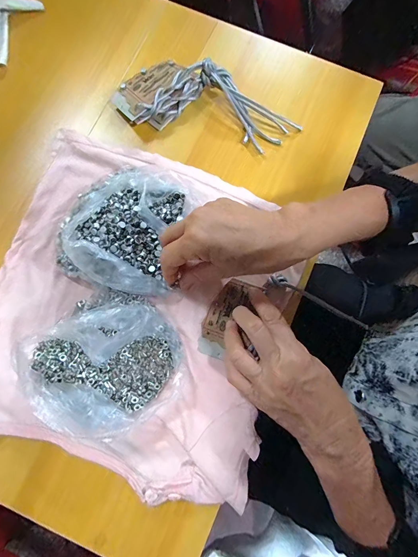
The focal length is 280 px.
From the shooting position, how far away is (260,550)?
0.375 m

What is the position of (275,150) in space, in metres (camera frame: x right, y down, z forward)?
(0.078, -0.151, 0.328)

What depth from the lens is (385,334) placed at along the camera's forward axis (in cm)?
31.9

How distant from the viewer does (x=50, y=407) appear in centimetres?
25.0

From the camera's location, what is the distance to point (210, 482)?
27.1 centimetres

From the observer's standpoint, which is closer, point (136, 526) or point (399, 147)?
point (136, 526)

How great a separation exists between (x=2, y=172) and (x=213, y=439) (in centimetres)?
40.3

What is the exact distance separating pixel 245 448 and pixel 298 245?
0.660ft

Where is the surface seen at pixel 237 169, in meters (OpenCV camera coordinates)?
(0.033, -0.129, 0.329)

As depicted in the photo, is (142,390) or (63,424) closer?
(63,424)

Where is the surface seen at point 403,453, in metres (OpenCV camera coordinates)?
(0.172, 0.154, 0.254)

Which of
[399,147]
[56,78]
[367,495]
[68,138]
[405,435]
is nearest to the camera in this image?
[367,495]

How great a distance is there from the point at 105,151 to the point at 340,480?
0.393 metres

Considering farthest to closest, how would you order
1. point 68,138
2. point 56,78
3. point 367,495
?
point 56,78, point 68,138, point 367,495

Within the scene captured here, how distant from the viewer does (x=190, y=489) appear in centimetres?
26.6

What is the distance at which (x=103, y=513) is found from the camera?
27.1cm

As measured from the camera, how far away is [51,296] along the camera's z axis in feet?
0.972

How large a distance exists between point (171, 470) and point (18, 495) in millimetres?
147

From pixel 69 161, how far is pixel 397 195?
1.093 feet

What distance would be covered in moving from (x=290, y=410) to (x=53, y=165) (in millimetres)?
352

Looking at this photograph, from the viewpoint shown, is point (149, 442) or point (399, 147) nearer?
point (149, 442)

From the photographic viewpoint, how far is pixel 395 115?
1.549ft

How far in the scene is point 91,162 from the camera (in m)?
0.318
